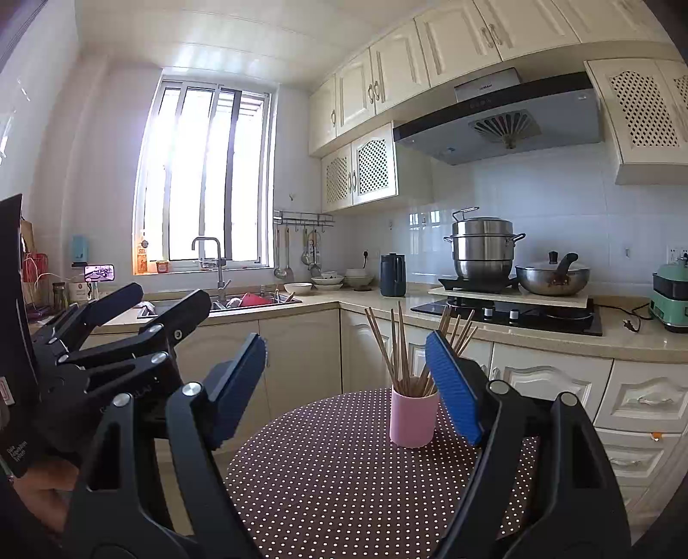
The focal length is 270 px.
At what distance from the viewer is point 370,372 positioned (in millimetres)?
1142

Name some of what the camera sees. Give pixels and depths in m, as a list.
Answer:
- brown polka-dot cloth [323,473]: 0.303 m
- pink cup [413,422]: 0.345 m

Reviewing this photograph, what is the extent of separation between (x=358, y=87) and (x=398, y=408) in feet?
5.230

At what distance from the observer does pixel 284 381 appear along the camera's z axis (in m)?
1.130

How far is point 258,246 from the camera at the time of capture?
67.67 inches

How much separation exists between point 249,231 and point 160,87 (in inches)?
51.41

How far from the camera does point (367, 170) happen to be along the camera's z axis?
147.5cm

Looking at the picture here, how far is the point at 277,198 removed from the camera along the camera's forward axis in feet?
5.538

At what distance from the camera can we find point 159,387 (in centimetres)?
8.0

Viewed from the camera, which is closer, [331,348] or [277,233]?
[331,348]

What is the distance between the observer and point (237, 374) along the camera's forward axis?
8.7 centimetres

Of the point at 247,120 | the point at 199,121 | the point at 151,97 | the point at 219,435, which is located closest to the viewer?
the point at 219,435

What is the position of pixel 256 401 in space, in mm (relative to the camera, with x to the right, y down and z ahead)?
(-403, 619, 1046)

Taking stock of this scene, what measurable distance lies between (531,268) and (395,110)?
0.973 m

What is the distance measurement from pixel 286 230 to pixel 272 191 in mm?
280

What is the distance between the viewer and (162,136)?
1277 mm

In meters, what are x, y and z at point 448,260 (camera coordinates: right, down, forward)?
(0.586, -0.031, 1.432)

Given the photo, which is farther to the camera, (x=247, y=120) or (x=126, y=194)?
(x=247, y=120)
